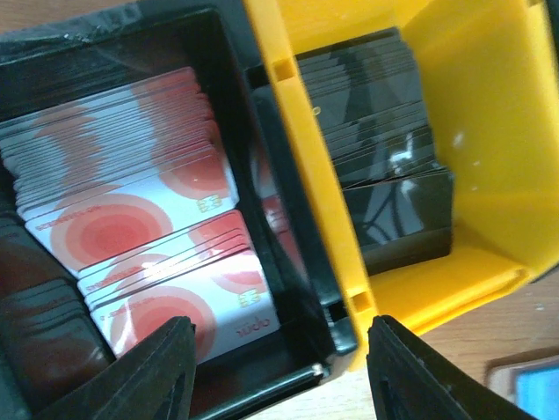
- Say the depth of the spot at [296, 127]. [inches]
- approx. 5 inches
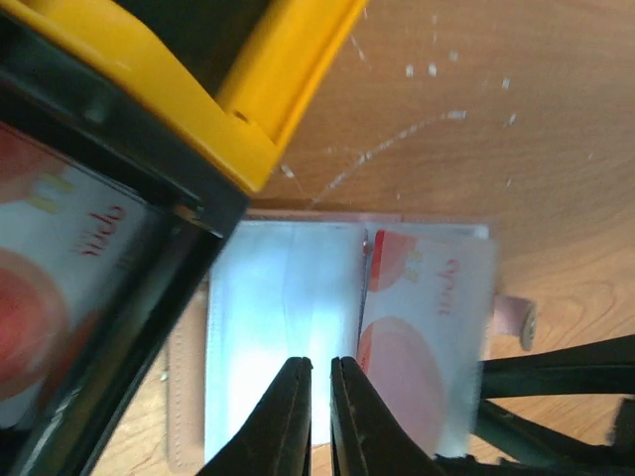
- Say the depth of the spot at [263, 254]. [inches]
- approx. 6 inches
